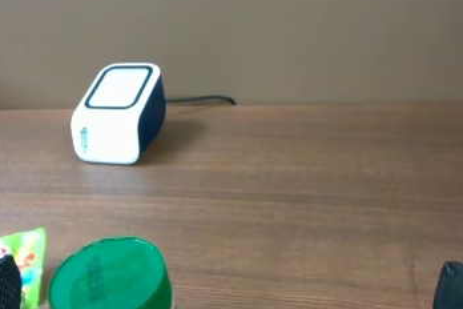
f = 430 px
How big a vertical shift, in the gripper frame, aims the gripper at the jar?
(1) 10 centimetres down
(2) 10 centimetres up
1

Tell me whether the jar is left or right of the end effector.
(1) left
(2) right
1

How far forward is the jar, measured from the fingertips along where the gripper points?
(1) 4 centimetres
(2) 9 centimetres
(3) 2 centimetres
2

